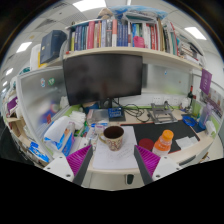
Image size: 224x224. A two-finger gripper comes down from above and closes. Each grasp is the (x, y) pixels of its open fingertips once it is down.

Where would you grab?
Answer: [[104, 143], [125, 140]]

